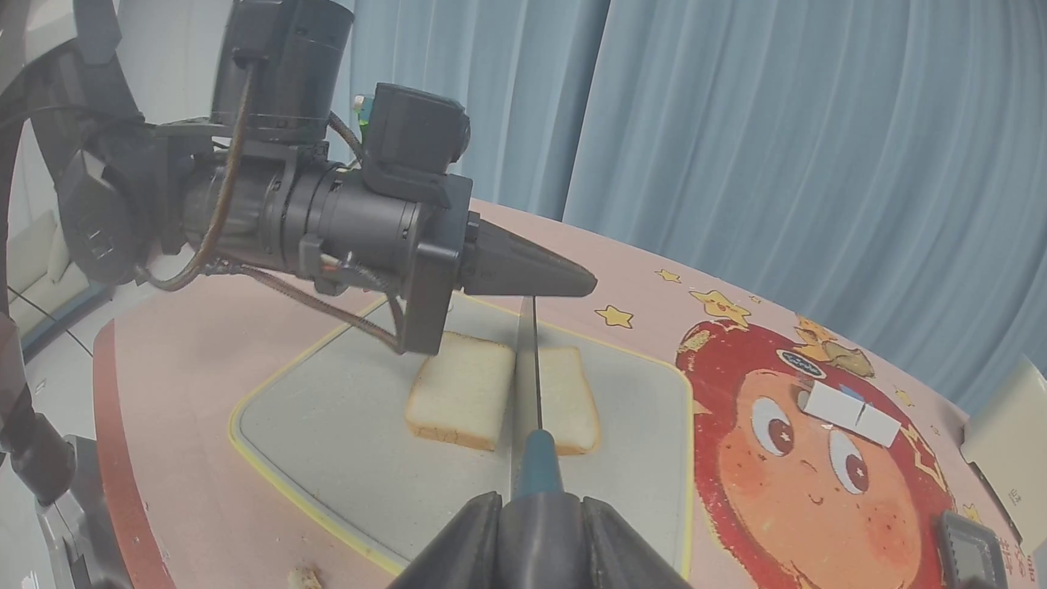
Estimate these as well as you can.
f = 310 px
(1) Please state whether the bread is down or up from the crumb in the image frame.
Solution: up
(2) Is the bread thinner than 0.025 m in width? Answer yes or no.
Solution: no
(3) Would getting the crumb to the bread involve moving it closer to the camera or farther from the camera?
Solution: farther
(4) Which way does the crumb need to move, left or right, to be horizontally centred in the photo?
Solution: right
